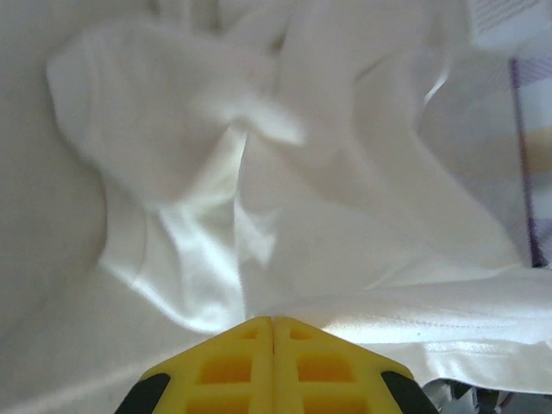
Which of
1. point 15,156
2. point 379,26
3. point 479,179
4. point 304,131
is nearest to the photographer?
point 15,156

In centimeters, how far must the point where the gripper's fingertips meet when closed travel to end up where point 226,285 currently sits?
14.2

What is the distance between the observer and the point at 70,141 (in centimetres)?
19.6

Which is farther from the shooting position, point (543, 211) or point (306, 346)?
point (543, 211)

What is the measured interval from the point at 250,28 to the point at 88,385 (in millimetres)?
266

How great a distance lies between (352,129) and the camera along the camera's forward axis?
1.019 feet

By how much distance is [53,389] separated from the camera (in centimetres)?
18.3

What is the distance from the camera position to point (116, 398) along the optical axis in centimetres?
20.1

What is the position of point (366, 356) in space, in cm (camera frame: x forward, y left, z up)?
(6.8, -1.9, -3.0)

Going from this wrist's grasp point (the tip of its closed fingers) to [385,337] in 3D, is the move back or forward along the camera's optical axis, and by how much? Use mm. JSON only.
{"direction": "forward", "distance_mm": 22}

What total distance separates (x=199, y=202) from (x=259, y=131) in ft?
0.227

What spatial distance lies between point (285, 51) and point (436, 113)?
0.873 feet

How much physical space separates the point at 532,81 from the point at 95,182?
78.4 centimetres

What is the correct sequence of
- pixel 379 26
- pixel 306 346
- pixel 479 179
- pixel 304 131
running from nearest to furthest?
1. pixel 306 346
2. pixel 304 131
3. pixel 379 26
4. pixel 479 179

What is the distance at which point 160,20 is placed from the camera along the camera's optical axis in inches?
8.93

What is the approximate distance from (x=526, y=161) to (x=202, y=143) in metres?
0.707

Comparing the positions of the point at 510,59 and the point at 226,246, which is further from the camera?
the point at 510,59

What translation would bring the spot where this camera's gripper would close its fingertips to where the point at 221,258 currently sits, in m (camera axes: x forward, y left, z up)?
(0.135, 0.034, 0.001)

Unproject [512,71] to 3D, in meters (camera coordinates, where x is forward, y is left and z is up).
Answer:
(0.613, -0.442, 0.251)

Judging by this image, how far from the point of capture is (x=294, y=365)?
0.067 m

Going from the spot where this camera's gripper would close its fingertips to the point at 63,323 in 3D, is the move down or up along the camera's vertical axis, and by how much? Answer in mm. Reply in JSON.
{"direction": "down", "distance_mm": 30}

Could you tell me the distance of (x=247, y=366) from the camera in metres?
0.070

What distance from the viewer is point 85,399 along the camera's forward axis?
0.192m

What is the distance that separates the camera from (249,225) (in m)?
0.219

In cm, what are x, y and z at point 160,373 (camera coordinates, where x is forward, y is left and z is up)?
(6.3, 2.1, -3.1)

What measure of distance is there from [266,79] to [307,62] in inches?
2.08

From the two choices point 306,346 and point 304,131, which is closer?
point 306,346
